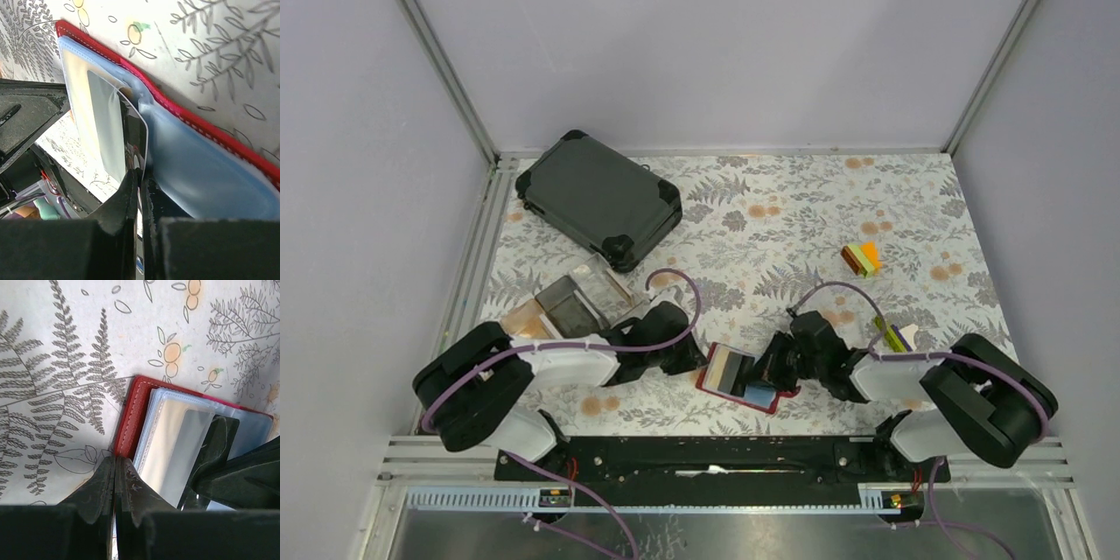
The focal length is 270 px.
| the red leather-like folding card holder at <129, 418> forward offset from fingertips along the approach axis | 17 millimeters |
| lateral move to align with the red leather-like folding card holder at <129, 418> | right by 7 millimeters |
